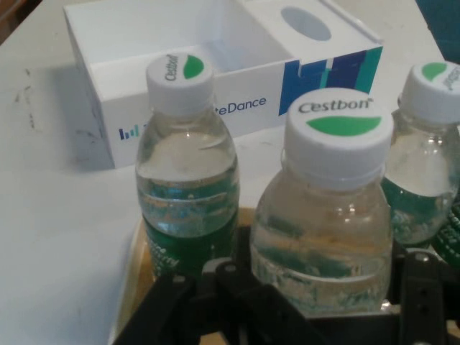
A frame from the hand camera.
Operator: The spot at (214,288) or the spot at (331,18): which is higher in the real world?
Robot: spot at (214,288)
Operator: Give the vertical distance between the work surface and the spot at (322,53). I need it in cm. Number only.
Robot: 7.5
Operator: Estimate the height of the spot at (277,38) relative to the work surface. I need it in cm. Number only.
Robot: 7.7
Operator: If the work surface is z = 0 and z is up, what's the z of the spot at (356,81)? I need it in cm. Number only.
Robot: 3.6
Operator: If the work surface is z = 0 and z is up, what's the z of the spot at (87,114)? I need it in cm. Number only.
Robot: 0.0
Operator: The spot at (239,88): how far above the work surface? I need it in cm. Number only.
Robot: 6.1
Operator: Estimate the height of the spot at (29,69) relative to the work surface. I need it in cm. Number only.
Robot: 0.0
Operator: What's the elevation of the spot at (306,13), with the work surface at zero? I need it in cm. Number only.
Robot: 7.2
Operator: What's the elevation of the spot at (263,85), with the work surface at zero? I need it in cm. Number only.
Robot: 5.9
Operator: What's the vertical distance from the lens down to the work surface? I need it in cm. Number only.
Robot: 29.9
